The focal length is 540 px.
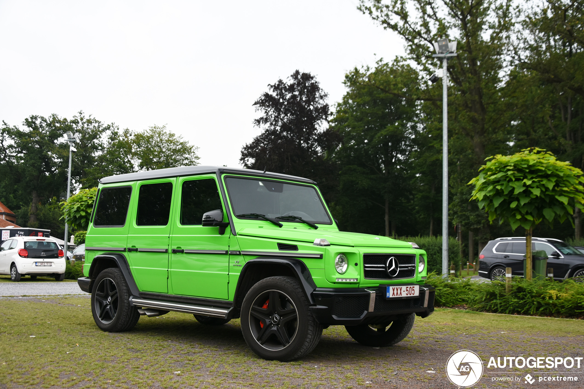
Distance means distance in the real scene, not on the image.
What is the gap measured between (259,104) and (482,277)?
25836 millimetres

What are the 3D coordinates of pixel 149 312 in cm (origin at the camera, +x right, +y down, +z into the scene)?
(-198, 164, 748)

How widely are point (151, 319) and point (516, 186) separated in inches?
301

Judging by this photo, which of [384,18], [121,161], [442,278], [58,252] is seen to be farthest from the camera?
[121,161]

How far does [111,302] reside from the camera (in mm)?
8000

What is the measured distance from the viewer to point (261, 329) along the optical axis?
6.09 metres

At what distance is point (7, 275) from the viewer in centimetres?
2306

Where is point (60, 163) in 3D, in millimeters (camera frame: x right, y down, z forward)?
(-28472, -3876, 66250)

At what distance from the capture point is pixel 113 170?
176 ft

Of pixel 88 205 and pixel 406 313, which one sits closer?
pixel 406 313

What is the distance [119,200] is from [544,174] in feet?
27.3

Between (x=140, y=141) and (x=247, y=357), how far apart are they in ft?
168

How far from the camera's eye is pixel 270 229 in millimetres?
6348

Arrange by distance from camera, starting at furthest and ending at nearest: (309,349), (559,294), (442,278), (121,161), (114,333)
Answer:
1. (121,161)
2. (442,278)
3. (559,294)
4. (114,333)
5. (309,349)

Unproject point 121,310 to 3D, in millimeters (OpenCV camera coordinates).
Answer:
(-2448, 1656, 7711)

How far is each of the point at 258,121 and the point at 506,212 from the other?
1293 inches

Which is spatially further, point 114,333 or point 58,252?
point 58,252

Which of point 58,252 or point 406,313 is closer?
point 406,313

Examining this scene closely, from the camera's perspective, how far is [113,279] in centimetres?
791

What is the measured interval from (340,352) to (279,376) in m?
1.65

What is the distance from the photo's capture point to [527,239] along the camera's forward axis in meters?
12.4

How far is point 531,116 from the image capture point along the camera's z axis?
111 feet

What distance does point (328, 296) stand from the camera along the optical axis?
5512 mm
